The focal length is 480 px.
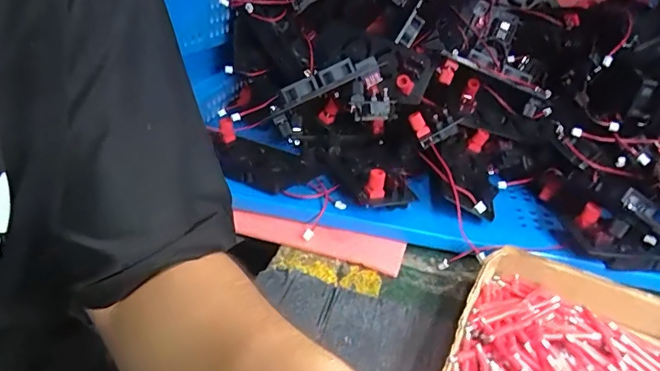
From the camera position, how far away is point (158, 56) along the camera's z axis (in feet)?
0.904

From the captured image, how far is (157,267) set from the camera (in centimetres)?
29.2

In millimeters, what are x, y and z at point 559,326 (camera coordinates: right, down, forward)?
(164, 100, 342)

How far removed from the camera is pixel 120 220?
0.892ft

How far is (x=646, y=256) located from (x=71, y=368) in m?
0.488

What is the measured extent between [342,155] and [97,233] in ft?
0.961

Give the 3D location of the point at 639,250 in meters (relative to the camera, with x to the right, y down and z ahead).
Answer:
(0.277, 0.058, 0.429)

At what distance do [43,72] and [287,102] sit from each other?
11.27 inches

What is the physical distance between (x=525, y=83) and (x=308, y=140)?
0.818 feet

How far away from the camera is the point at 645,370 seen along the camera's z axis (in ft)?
1.066

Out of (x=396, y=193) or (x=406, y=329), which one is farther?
(x=396, y=193)

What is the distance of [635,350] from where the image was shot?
0.335 m

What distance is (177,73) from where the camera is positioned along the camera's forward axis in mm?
293

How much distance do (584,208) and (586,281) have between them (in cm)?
8.1

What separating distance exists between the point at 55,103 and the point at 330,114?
34.2 cm

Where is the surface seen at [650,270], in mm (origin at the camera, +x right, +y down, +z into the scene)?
(285, 75, 425)

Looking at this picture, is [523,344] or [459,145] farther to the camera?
[459,145]

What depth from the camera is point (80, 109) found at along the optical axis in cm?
23.7

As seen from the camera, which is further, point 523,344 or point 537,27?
point 537,27

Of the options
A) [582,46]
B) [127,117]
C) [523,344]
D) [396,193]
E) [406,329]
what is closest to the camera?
[127,117]

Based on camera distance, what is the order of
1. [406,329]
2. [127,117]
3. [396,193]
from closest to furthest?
[127,117]
[406,329]
[396,193]

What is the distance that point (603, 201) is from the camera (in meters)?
0.427

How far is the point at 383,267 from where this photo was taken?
0.426m
